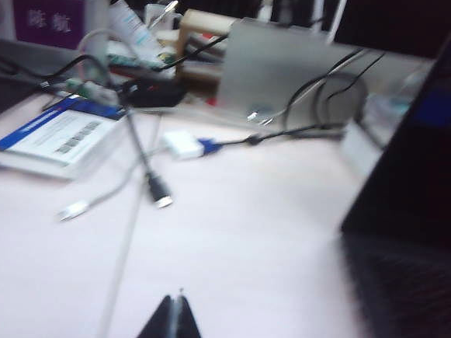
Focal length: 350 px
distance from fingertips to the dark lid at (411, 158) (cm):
31.9
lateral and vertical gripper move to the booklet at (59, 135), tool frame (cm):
left: 18.1, down: 10.0
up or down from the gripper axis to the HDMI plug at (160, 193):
down
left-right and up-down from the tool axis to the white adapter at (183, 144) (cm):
left: 3.1, down: 13.3
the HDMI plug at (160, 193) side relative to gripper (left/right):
left
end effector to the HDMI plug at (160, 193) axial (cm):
26.4
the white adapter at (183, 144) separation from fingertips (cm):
40.8
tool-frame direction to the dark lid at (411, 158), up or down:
down
